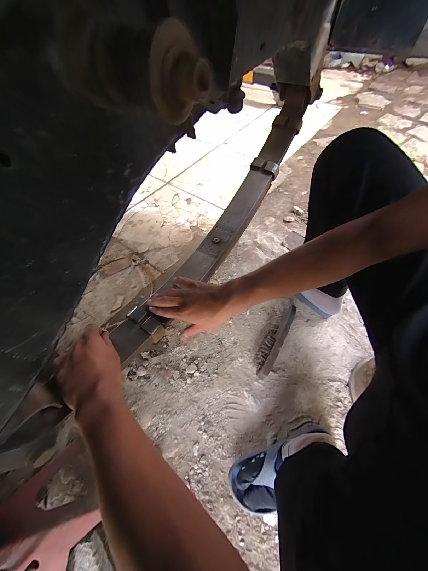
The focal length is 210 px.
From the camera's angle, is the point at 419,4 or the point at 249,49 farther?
the point at 419,4

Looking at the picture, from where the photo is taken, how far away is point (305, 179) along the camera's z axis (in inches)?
39.90

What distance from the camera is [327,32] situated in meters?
0.426

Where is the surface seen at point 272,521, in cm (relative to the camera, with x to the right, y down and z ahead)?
(12.3, 50.1, 44.7)

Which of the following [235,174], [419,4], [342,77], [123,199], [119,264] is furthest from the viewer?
[342,77]

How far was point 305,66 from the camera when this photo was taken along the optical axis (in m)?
0.433

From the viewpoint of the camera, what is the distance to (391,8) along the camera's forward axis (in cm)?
40.1

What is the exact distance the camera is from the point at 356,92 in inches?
55.77

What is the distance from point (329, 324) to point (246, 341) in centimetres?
26.5

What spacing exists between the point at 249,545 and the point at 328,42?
3.593ft

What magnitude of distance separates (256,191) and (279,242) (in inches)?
11.10

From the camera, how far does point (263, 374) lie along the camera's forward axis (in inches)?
21.52

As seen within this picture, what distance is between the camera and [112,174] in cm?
18.1

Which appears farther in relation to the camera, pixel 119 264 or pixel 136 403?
pixel 119 264

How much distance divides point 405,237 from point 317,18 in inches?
16.82

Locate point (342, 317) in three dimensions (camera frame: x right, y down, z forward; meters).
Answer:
(0.405, 0.100, 0.662)

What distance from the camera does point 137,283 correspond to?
0.759 m

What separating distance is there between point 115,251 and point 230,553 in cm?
87.2

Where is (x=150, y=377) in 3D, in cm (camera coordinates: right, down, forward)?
(-17.4, 25.3, 57.9)

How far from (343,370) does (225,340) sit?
1.103 ft

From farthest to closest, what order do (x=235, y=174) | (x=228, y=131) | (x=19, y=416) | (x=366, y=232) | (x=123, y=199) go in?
(x=228, y=131) > (x=235, y=174) > (x=366, y=232) > (x=19, y=416) > (x=123, y=199)

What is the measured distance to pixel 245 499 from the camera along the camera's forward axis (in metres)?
0.438

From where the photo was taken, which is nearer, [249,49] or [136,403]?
[249,49]
